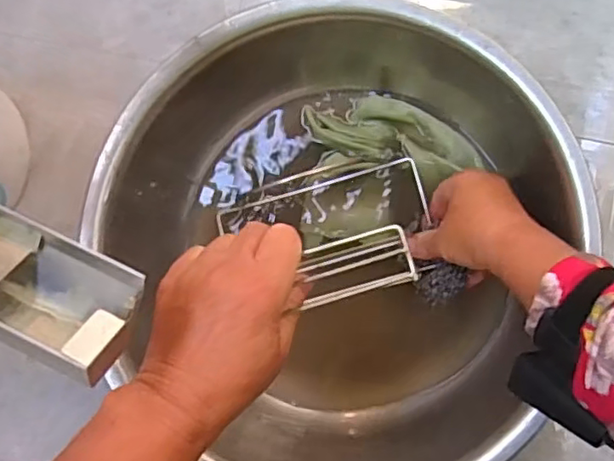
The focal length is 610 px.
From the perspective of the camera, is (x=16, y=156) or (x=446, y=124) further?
(x=16, y=156)

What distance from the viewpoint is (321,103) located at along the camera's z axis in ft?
1.800

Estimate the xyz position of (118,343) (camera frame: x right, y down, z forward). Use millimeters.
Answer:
(-86, 51, 296)

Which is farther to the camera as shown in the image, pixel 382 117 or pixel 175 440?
pixel 382 117

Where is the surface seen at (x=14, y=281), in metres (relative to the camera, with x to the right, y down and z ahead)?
(-0.142, 0.024, 0.319)

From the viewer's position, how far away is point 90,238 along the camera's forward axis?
1.623ft

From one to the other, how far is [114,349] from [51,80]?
42.1cm

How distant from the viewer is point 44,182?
2.026 ft

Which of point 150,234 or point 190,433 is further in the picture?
point 150,234

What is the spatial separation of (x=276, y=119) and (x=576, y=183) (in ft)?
0.873

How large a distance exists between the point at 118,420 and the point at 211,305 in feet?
0.226

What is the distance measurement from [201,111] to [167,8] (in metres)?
0.158

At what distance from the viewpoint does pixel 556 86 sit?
53.2cm

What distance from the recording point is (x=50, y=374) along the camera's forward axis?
613 millimetres

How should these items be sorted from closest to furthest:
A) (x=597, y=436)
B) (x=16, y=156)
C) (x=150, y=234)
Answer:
1. (x=597, y=436)
2. (x=150, y=234)
3. (x=16, y=156)

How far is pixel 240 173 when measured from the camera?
21.76 inches

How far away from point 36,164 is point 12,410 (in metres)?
0.233

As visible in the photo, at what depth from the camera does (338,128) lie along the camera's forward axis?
0.548 m

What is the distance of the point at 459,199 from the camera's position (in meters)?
0.429

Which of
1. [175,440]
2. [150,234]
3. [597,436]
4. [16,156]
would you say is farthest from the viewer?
[16,156]

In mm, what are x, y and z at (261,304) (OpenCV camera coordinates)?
(-23, 39, 327)

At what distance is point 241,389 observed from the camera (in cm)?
32.8

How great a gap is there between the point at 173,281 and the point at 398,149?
265 millimetres
